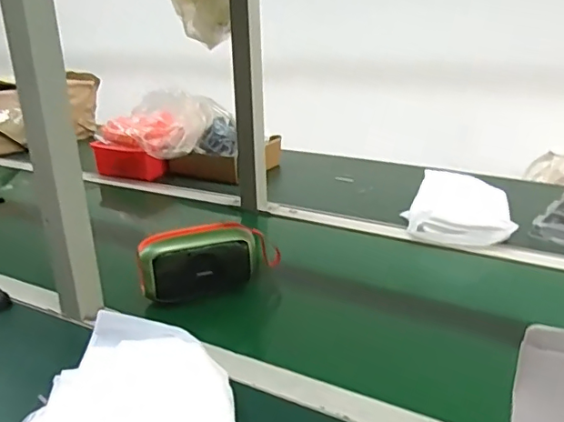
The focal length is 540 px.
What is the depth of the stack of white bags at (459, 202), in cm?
104.6
